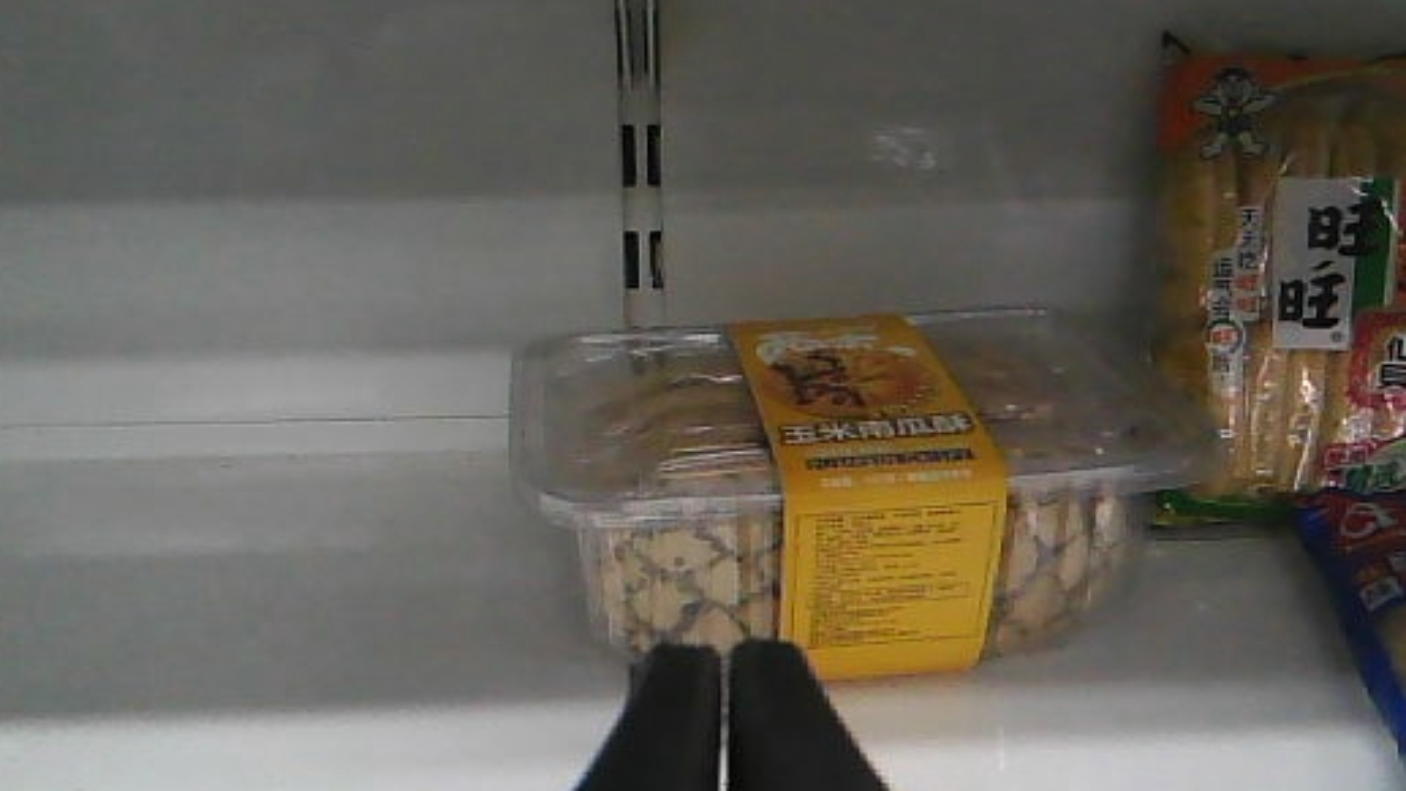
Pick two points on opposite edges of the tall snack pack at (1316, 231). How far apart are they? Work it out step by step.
True size ≈ 17.6 cm
Endpoints: (1310, 491), (1321, 59)
Apparent size = √((1321 - 1310)² + (491 - 59)²) = 432 px
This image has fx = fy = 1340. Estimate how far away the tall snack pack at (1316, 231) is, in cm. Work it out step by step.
Depth = focal length × true size / apparent size = 1340 × 17.6 / 432 = 54.6 cm
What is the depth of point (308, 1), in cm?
55.8
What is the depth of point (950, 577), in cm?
44.1
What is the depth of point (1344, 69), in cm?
54.8
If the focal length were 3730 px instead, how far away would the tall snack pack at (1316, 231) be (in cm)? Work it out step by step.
Depth = focal length × true size / apparent size = 3730 × 17.6 / 432 = 152.0 cm
